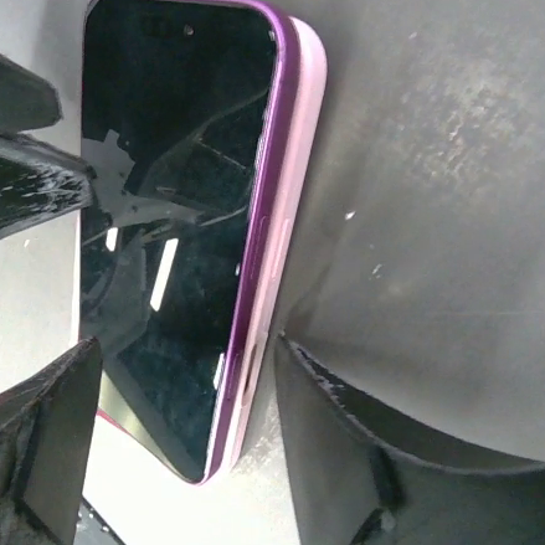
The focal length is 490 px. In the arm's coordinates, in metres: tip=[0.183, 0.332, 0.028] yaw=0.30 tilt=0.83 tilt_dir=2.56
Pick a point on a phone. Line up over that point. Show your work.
Phone: pixel (205, 86)
Going straight down, the gripper lands at: (188, 349)
Offset right in the image ≈ 0.009 m
Offset up in the image ≈ 0.075 m
Image right, in the arm's axes = (cos(yaw), sin(yaw)) = (cos(0.30), sin(0.30)) = (0.955, 0.296)
Image up, in the arm's axes = (-sin(yaw), cos(yaw)) = (-0.296, 0.955)
Move = offset right × image right + offset up × image up = 0.009 × (0.955, 0.296) + 0.075 × (-0.296, 0.955) = (-0.014, 0.074) m
Target = tip + move = (0.183, 0.332) + (-0.014, 0.074) = (0.169, 0.406) m
Length of the move = √((-0.014)² + 0.074²) = 0.075 m
Lined up before moving (within 0.02 m)? 0.075 ≥ 0.02, so no
